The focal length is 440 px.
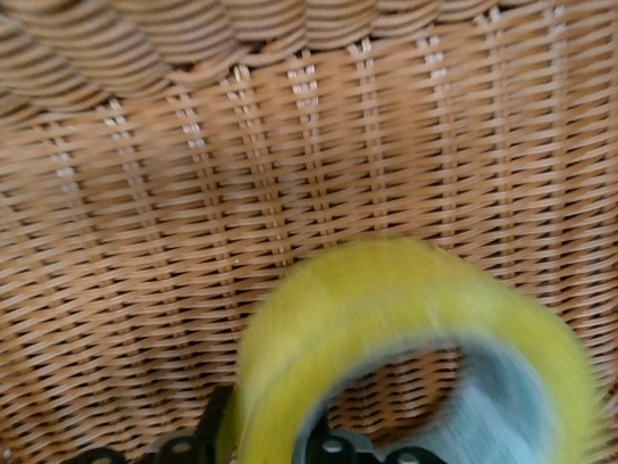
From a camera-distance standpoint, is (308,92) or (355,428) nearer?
(308,92)

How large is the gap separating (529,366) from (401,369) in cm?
7.5

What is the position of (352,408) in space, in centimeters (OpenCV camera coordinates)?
(2.0, 8.0, 19.8)

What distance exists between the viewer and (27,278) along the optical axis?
16.1cm

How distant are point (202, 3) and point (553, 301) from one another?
0.580 feet

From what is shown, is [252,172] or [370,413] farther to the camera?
[370,413]

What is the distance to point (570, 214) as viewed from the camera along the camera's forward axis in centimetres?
17.9

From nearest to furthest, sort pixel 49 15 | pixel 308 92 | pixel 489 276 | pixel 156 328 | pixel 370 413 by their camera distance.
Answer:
pixel 49 15
pixel 489 276
pixel 308 92
pixel 156 328
pixel 370 413

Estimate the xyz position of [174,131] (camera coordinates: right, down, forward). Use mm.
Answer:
(-47, -35, 152)

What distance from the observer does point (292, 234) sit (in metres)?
0.17

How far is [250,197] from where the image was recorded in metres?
0.16

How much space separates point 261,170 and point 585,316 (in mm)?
155

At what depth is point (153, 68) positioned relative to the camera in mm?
135

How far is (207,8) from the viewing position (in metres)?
0.12

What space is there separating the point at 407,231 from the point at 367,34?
0.07 meters

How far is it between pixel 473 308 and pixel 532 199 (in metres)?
0.08

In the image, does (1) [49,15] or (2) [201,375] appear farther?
(2) [201,375]

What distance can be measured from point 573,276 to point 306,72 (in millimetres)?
140

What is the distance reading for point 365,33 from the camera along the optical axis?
14.5 cm

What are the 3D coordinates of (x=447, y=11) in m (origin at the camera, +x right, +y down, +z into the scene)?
(0.044, -0.071, 0.145)

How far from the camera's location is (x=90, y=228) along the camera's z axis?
15.9 centimetres

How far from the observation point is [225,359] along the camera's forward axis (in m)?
0.18

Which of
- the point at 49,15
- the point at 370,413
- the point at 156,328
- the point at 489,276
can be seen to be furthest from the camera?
the point at 370,413
